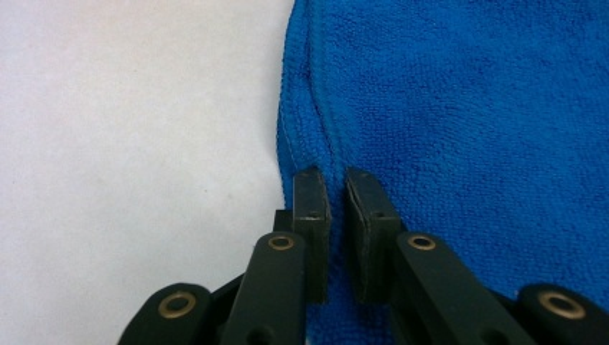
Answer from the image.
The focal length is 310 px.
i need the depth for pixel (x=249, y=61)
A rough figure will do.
about 14 centimetres
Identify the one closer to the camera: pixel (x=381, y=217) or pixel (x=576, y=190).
pixel (x=381, y=217)
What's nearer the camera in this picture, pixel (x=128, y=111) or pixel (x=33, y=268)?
pixel (x=33, y=268)
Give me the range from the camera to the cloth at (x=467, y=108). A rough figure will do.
about 12 centimetres
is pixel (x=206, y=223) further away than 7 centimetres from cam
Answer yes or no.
yes
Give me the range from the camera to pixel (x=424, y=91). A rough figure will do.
about 12 centimetres
